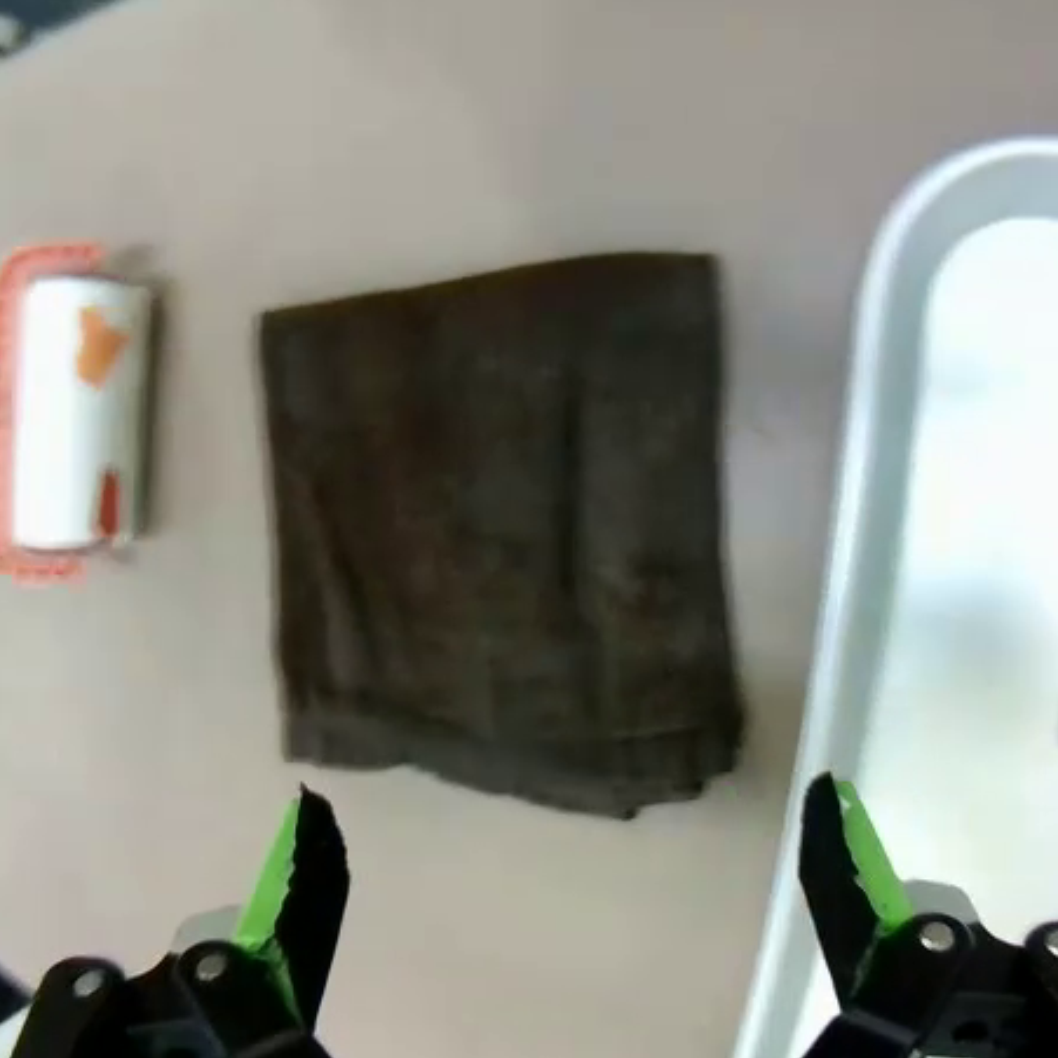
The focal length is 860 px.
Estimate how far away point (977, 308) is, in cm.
20.5
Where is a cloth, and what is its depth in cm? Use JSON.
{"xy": [503, 620], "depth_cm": 26.3}
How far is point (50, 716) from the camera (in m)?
0.394
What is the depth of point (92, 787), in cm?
38.4
